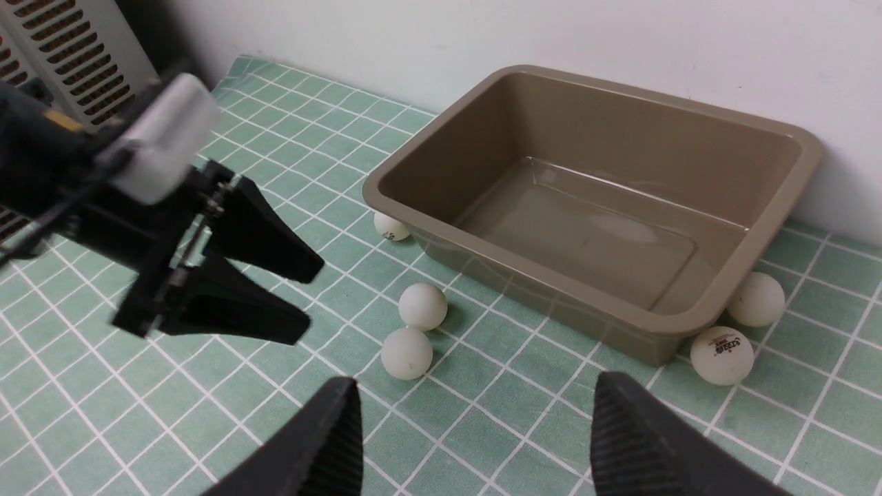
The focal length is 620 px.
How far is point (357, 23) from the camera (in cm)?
76.1
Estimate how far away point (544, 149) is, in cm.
64.4
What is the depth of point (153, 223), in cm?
32.4
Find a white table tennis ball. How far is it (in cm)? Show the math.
Position in the image: (721, 353)
Edge pixels: (722, 326), (722, 385)
Size in pixels = 385 - 326 = 59 px
Real size ≈ 3.9 cm
Distance = focal length * real size / size in pixels = 620 * 3.9 / 59 = 41.0 cm
